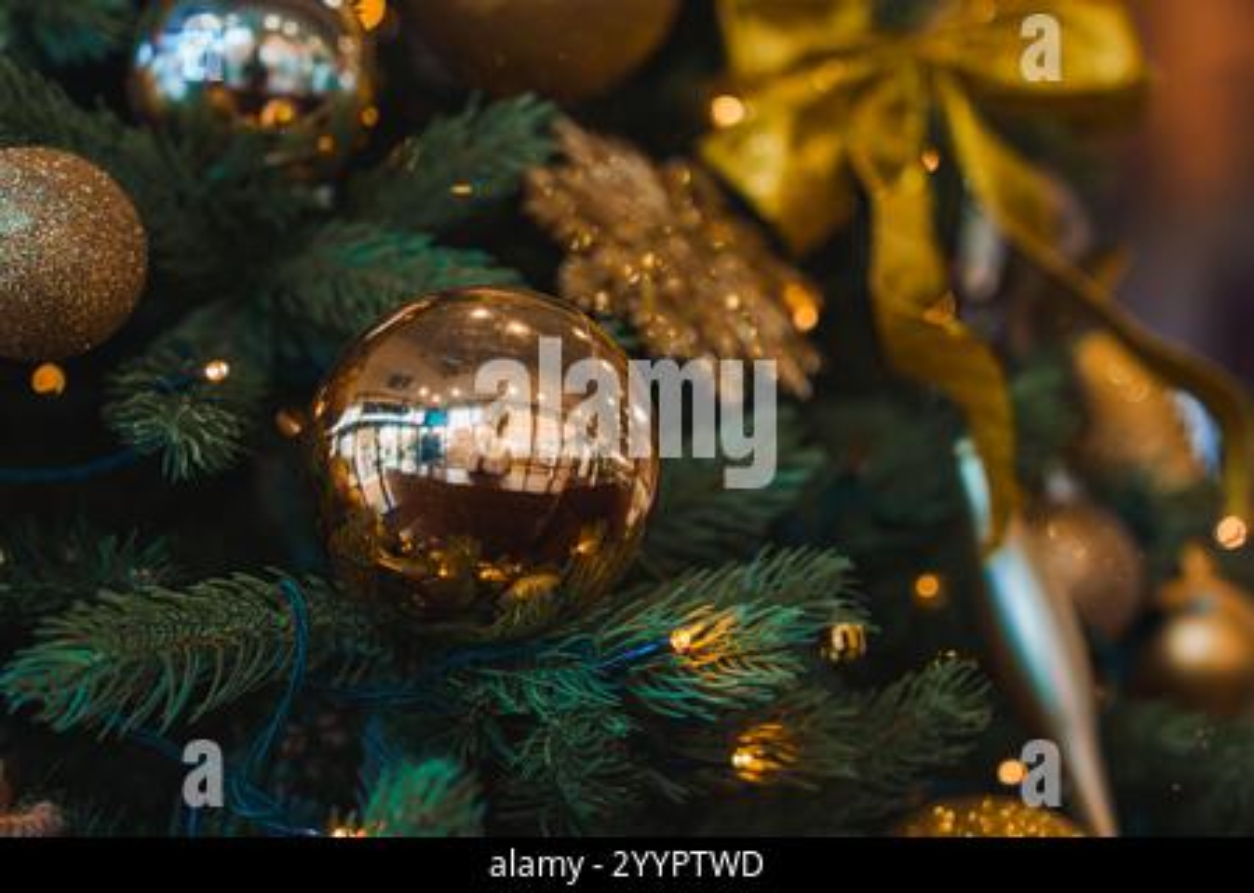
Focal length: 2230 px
The reflective gold ornament located at column 481, row 459 measures 78 mm across.
The blurred gold ornament located at column 1040, row 651 measures 27 mm across.
Measured point to point, the reflective gold ornament located at column 481, row 459 and the blurred gold ornament located at column 1040, row 651 are 214 mm apart.
The blurred gold ornament located at column 1040, row 651 lies at roughly 646 mm from the camera.
